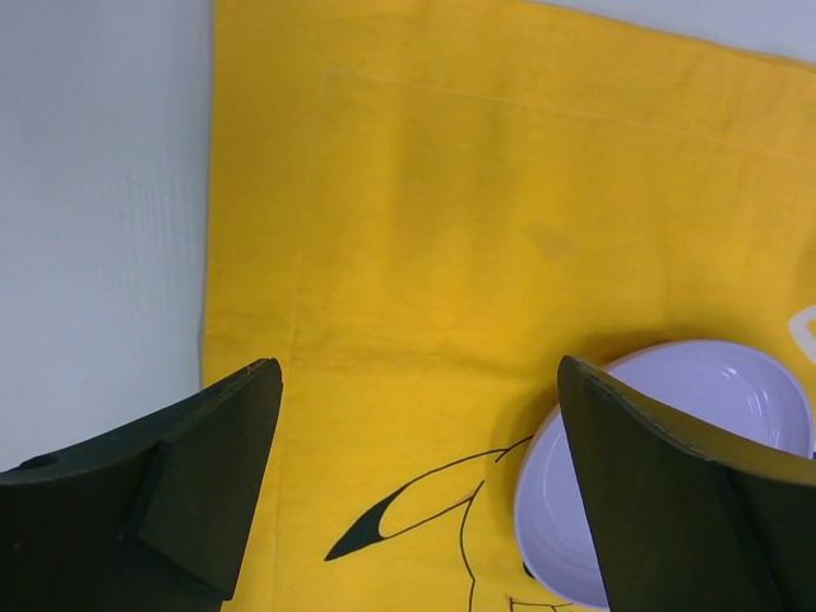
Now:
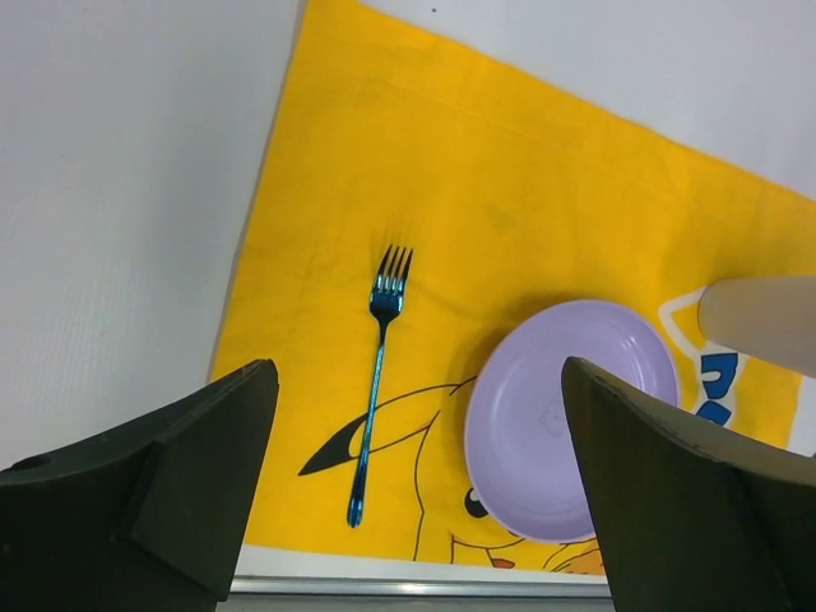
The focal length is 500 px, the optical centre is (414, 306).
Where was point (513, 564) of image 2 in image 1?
out of view
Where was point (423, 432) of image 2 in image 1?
[466, 504]
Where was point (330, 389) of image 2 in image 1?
[346, 475]
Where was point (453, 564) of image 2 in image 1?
out of view
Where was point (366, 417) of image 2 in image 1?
[395, 496]
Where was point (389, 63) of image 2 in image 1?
[359, 45]
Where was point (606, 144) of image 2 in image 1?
[716, 102]
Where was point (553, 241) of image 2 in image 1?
[631, 259]
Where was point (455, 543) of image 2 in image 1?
[515, 604]
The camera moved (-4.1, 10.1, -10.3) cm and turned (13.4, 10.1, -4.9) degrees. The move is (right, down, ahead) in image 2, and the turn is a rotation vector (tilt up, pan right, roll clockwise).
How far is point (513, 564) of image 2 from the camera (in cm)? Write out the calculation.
In image 1: out of view, so can't triangulate
Depth by eye ≈ 42.1 cm
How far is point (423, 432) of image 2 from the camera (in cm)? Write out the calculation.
In image 1: (466, 504)
Lens distortion: small
Corrected for the turn = (466, 504) rotated by (-13.4, -10.1, 4.9) degrees = (353, 657)
Parallax in y = 657 − 432 = 225 px
Pixels from centre = 657 − 306 = 351 px
Depth = (focal length × move down − pixels from centre × move ahead) ÷ parallax = (500 × 10.1 − 351 × (-10.3)) ÷ 225 = (5050 − (-3615.3)) ÷ 225 = 8665.3 ÷ 225 = 38.5 cm
